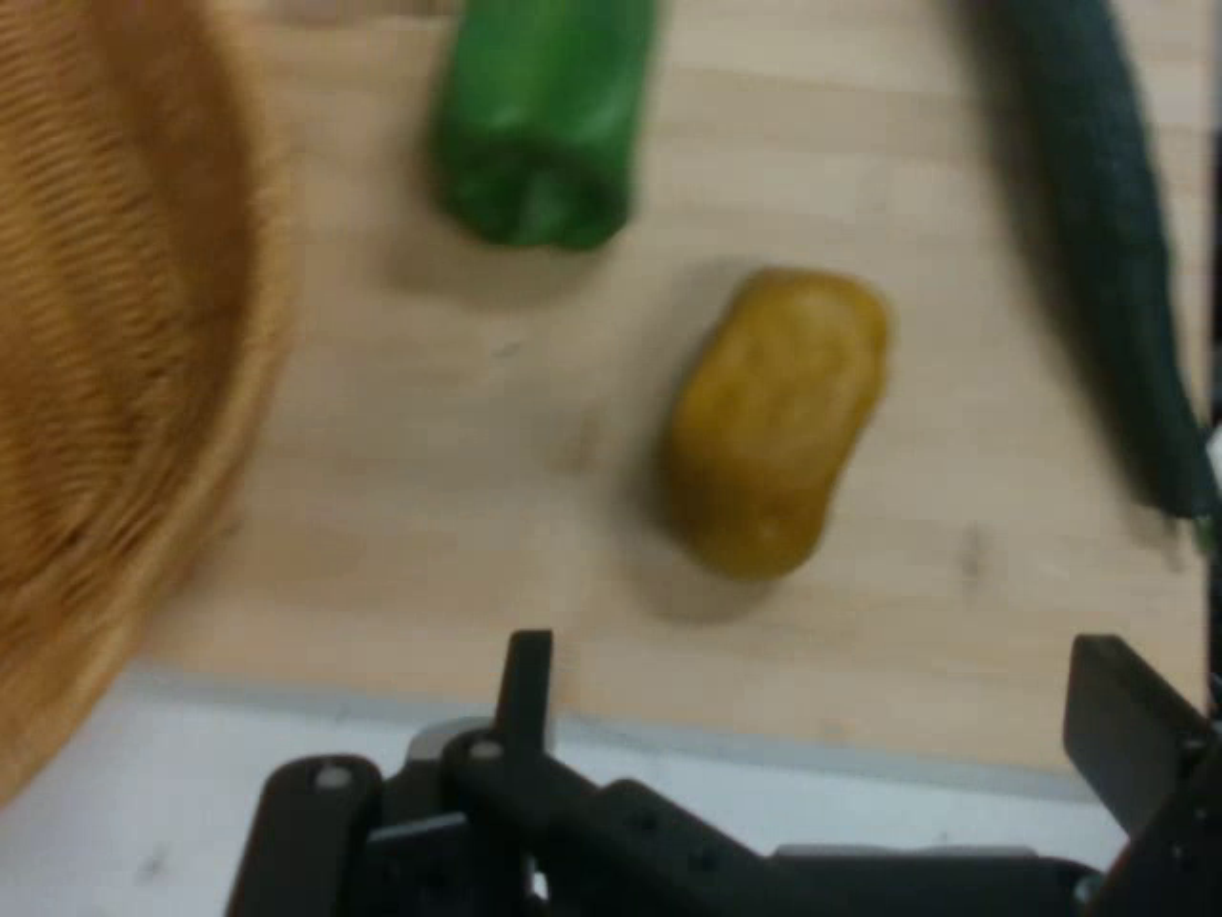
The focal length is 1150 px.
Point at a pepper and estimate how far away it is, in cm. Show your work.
Location: (537, 119)
Edge pixels: (430, 112), (639, 127)
Apparent size = √((639 - 430)² + (127 - 112)²) = 210 px
Real size ≈ 5.8 cm
Depth = focal length · real size / apparent size = 1150 · 5.8 / 210 = 31.8 cm
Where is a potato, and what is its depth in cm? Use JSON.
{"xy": [778, 423], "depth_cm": 32.0}
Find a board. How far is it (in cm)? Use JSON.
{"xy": [476, 480], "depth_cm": 35.5}
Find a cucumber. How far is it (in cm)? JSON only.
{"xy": [1110, 213], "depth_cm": 36.1}
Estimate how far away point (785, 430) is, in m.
0.32
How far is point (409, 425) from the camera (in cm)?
35.7
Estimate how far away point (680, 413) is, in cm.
33.0
